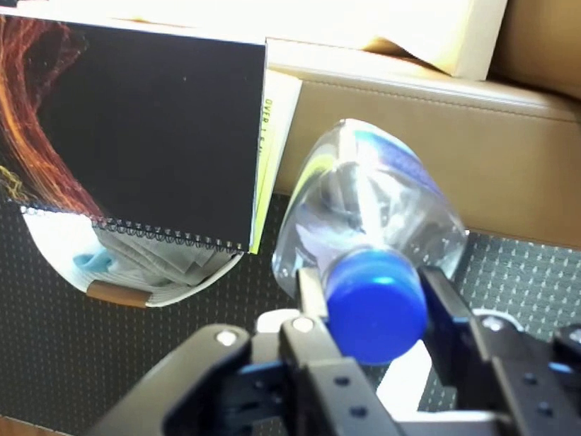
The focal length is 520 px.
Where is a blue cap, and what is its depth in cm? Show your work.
Pixel: (375, 294)
Opposite edges: (369, 249), (383, 363)
Size in the image = √((383 - 369)² + (363 - 249)²) = 115 px
True size ≈ 3.6 cm
Depth = focal length · true size / size in the image = 520 · 3.6 / 115 = 16.3 cm
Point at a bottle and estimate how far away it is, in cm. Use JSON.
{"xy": [371, 224], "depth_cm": 20.0}
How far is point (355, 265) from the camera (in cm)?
16.5
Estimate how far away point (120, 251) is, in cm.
91.9
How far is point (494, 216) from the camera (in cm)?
38.3
